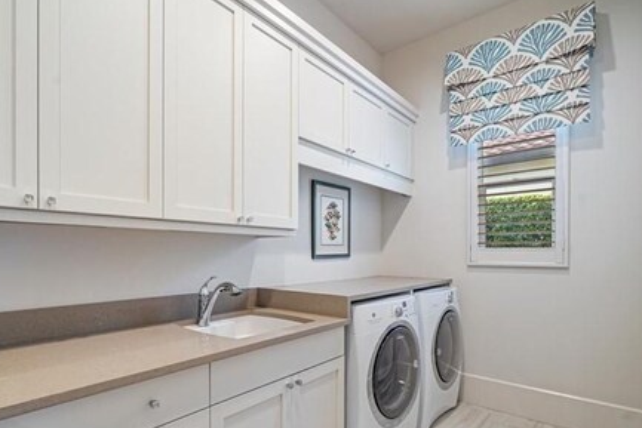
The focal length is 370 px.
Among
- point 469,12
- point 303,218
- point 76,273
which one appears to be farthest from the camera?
point 469,12

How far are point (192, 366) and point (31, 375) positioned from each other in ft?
1.38

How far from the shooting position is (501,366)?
2817mm

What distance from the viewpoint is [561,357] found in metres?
2.63

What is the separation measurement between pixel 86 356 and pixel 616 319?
2.96 meters

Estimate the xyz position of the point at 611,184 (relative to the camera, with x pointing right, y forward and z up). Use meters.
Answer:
(1.82, 2.60, 0.16)

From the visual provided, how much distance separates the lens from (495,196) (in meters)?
2.97

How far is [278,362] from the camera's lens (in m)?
1.41

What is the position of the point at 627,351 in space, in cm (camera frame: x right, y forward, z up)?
(188, 245, -88)

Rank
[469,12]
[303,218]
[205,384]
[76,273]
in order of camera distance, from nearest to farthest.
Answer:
[205,384] < [76,273] < [303,218] < [469,12]

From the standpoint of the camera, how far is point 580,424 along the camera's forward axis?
2502 millimetres

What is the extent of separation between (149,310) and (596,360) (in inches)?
109

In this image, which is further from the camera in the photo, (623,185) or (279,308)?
(623,185)

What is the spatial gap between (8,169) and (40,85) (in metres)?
0.27

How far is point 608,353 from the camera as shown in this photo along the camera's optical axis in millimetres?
2496

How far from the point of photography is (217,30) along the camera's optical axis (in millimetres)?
1593

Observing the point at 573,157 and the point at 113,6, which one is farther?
the point at 573,157

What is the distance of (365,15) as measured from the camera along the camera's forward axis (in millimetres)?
3062

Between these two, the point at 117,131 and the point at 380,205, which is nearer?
the point at 117,131

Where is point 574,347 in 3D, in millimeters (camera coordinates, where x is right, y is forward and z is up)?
(1672, 2597, -910)

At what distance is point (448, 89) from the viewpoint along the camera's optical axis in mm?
3161

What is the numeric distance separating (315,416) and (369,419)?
0.39 metres

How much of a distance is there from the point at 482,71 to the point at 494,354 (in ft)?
6.88
